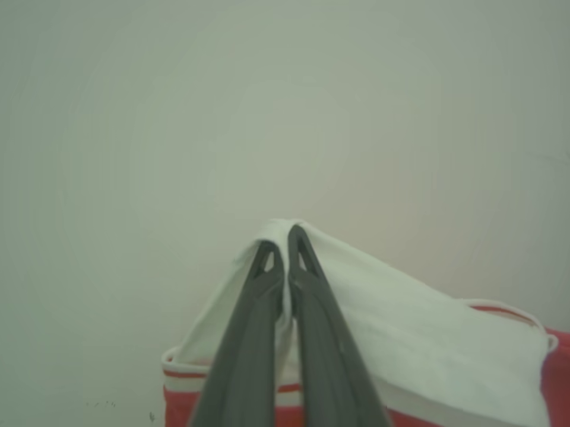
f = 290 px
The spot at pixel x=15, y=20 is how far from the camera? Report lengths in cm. 18.3 cm
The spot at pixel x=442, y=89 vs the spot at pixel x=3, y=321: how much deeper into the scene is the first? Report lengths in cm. 13.8 cm
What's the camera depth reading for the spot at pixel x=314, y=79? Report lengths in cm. 23.3 cm
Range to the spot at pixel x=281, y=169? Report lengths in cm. 22.1 cm
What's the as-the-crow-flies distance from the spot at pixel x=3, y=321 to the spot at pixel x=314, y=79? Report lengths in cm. 28.2 cm
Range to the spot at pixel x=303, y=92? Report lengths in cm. 22.7 cm
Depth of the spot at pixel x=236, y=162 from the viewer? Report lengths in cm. 20.8 cm
